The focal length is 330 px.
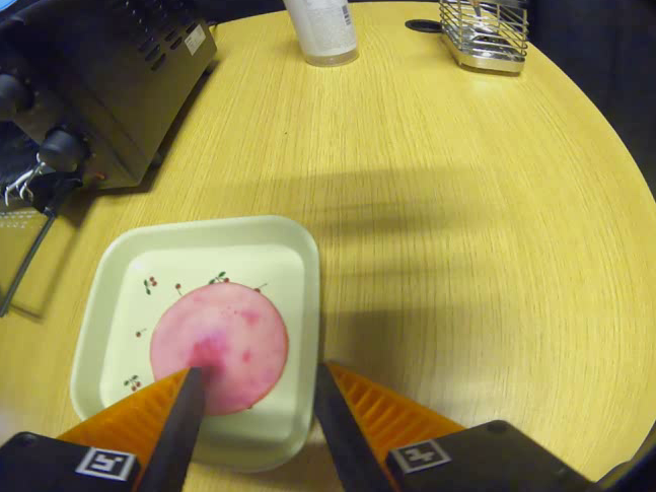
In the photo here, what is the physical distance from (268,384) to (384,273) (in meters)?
0.09

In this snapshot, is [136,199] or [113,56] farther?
[136,199]

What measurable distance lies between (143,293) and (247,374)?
0.319 feet

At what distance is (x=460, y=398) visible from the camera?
134 mm

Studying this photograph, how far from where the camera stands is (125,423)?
8.2cm

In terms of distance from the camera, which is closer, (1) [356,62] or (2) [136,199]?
(2) [136,199]

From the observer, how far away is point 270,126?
0.819ft

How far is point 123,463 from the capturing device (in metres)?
0.06

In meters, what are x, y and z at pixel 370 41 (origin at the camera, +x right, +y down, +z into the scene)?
(0.063, -0.256, 0.301)

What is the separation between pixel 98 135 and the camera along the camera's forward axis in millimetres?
174

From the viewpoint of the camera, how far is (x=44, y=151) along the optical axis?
15.9 centimetres

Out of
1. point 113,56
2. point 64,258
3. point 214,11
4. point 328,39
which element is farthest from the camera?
point 214,11

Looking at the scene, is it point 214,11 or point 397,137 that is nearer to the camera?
point 397,137

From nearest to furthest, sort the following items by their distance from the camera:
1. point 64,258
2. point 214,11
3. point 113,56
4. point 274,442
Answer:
1. point 274,442
2. point 113,56
3. point 64,258
4. point 214,11

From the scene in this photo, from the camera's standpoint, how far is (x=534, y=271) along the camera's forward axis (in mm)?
158

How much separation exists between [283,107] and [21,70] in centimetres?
20.9

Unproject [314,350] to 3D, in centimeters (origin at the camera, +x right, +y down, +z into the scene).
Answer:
(-0.5, 5.8, 15.4)

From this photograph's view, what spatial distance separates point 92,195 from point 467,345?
334 millimetres

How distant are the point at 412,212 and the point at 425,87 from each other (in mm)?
144

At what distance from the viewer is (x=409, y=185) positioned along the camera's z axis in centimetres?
19.8

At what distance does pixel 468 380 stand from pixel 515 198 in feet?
0.40

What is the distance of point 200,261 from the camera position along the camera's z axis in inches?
7.70

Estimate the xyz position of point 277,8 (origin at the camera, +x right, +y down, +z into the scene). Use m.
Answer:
(-0.061, -0.521, 0.476)
